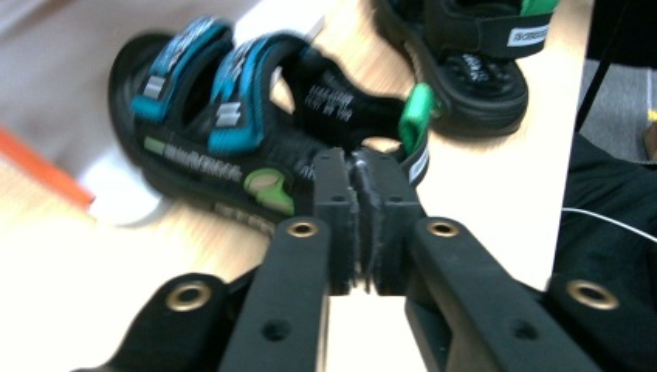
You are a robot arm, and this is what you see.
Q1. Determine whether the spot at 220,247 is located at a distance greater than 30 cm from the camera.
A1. no

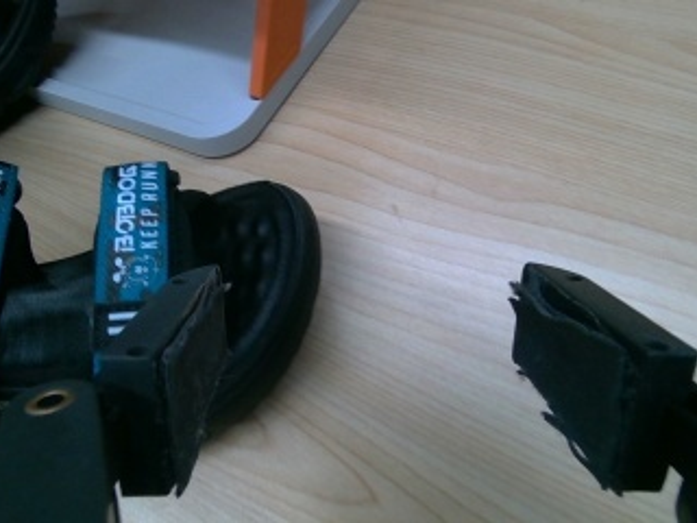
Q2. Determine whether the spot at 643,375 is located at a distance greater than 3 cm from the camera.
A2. yes

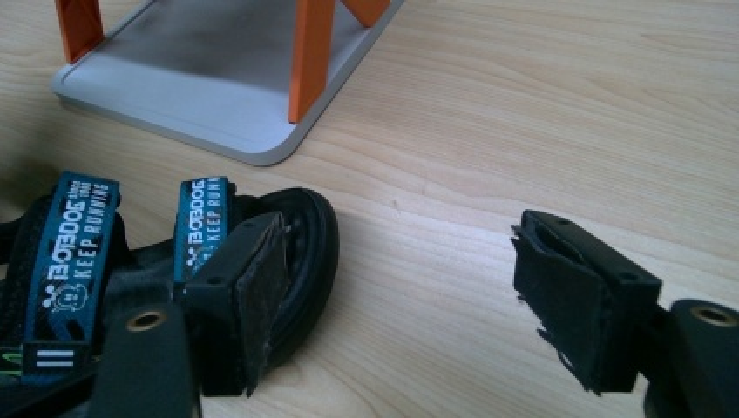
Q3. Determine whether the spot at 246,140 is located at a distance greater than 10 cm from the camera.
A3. yes

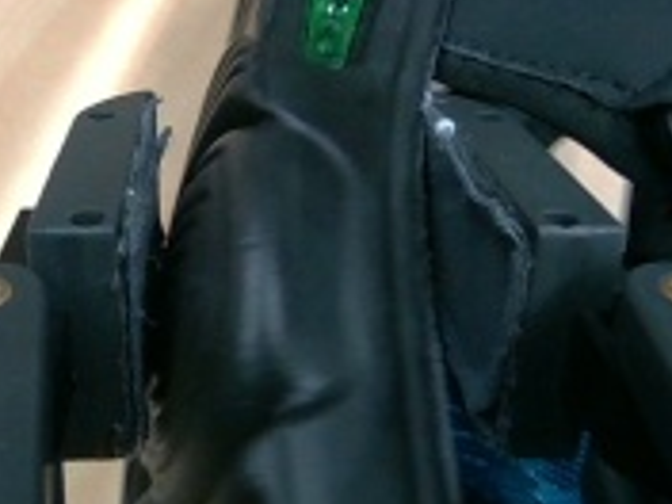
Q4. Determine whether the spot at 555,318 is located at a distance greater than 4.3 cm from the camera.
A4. yes

